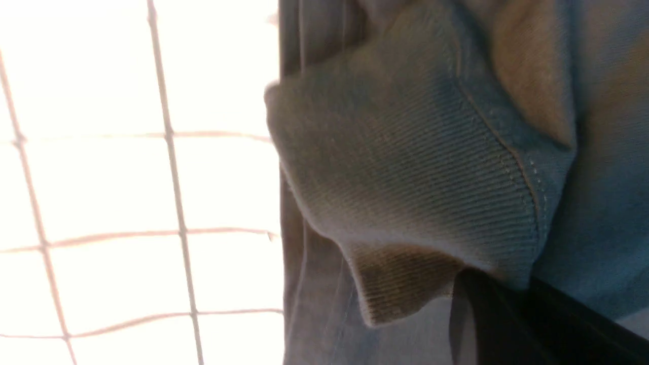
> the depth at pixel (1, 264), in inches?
6.5 inches.
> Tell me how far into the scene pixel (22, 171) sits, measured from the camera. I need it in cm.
15.0 centimeters.
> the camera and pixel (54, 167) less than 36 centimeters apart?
Yes.
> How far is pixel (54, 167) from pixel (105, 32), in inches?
1.9 inches.
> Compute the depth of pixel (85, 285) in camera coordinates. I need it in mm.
171 millimeters.
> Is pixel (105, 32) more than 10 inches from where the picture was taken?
No.
